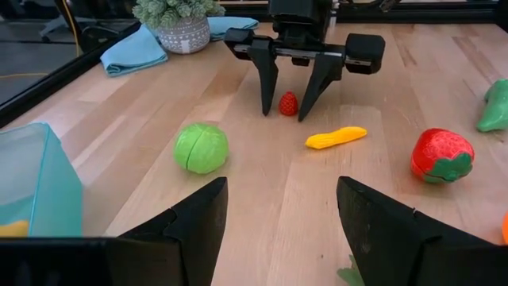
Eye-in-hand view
[request] To widen the gap between the red strawberry seen at x=443, y=152 and the green cabbage-like ball, which way in the picture should the red strawberry seen at x=443, y=152 be slid, left or right?
[reply] right
[request] Relative to the gripper in the camera image, which side does the red strawberry seen at x=443, y=152 leave unoccupied, left or right?
[reply] left
